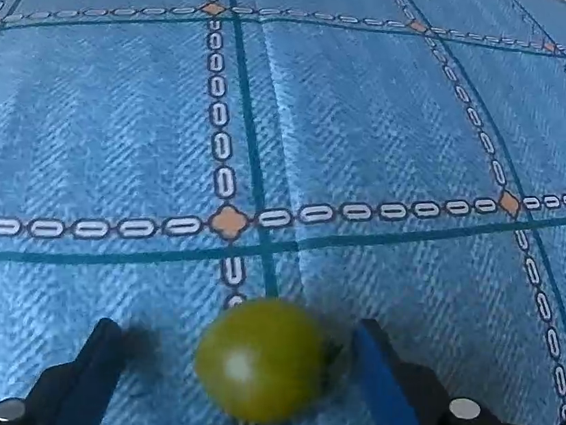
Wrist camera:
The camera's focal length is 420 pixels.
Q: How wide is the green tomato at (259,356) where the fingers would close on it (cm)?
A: 3 cm.
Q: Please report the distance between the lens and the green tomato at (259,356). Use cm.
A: 10 cm.
